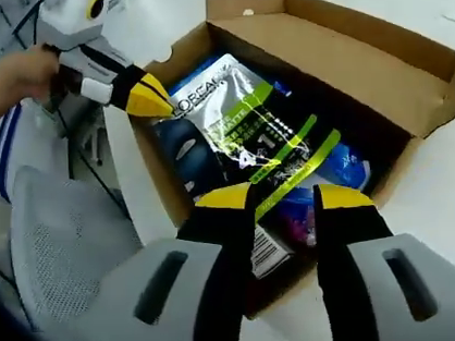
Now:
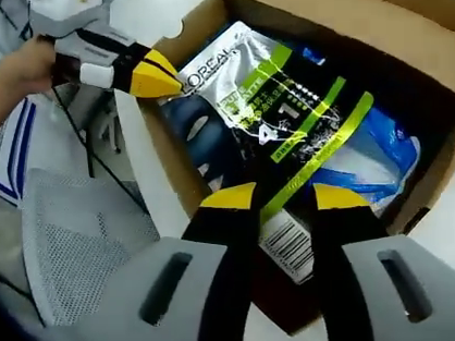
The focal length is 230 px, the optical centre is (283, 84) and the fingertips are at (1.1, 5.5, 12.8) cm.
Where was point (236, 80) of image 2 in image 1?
[222, 109]
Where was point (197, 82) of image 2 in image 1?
[187, 107]
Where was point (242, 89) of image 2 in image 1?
[227, 118]
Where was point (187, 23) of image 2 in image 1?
[176, 49]
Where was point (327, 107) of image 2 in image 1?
[299, 140]
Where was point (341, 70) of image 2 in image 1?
[310, 106]
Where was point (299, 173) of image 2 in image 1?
[272, 195]
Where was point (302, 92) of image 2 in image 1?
[279, 125]
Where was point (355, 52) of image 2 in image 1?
[318, 89]
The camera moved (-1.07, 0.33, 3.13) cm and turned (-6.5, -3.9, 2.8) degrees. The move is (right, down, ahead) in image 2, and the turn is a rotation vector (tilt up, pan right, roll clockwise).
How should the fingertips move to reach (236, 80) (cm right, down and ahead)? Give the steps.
Same point in image 1: (222, 109)
Lens distortion: small
Corrected for the turn = (222, 109) rotated by (6.5, 3.9, -2.8) degrees = (239, 85)
Disparity in y = 85 - 80 = 5 px, too small to triangulate
Estimated depth: about 18.7 cm
Right of the camera = (x - centre x) * depth / focal length = (236 - 283) * 18.7 / 230 = -3.8 cm
Down from the camera = (y - centre y) * depth / focal length = (80 - 84) * 18.7 / 230 = -0.3 cm
From the fingertips = (right, down, depth) - fingertips = (-3.8, -0.3, 18.7) - (1.1, 5.5, 12.8) = (-4.9, -5.8, 5.9) cm
If I closed now, would that point be between the fingertips? no
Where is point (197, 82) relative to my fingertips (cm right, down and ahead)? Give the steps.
Same point in image 1: (187, 107)
Lens distortion: small
Corrected for the turn = (187, 107) rotated by (6.5, 3.9, -2.8) degrees = (206, 85)
Disparity in x = 206 - 197 = 9 px, too small to triangulate
Estimated depth: about 19.8 cm
Right of the camera: about -7.7 cm
Down from the camera: about -0.2 cm
From the fingertips = (right, down, depth) - fingertips = (-7.7, -0.2, 19.8) - (1.1, 5.5, 12.8) = (-8.8, -5.7, 7.0) cm
If I closed now, would that point be between the fingertips? no
